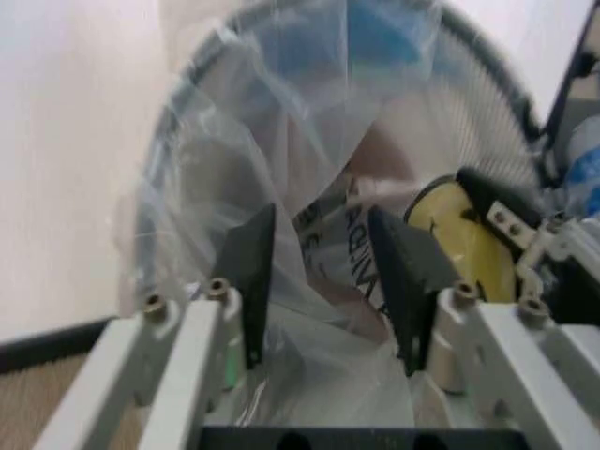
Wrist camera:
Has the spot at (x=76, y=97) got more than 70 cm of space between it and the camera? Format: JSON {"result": false}
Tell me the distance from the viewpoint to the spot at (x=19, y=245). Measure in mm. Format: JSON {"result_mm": 413}
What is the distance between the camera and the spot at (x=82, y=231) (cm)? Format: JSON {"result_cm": 43}
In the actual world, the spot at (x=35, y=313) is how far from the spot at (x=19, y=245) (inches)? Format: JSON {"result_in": 4}
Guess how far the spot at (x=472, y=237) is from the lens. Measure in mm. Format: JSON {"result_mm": 202}
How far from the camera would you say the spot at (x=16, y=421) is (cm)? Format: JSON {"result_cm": 45}
